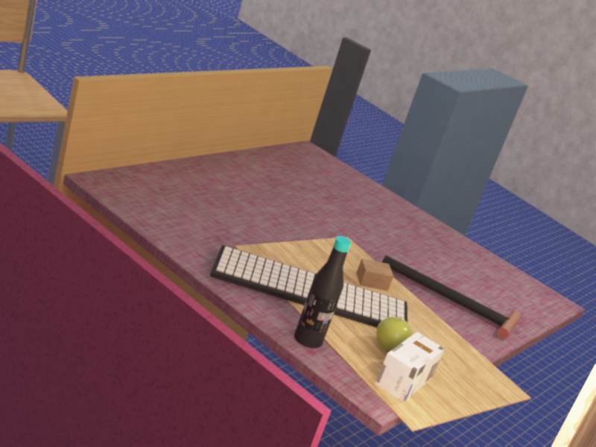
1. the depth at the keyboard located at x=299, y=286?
About 1.91 m
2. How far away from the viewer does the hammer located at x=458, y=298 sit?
About 2.07 m
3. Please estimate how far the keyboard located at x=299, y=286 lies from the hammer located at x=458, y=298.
About 0.41 m
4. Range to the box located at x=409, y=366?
About 1.64 m
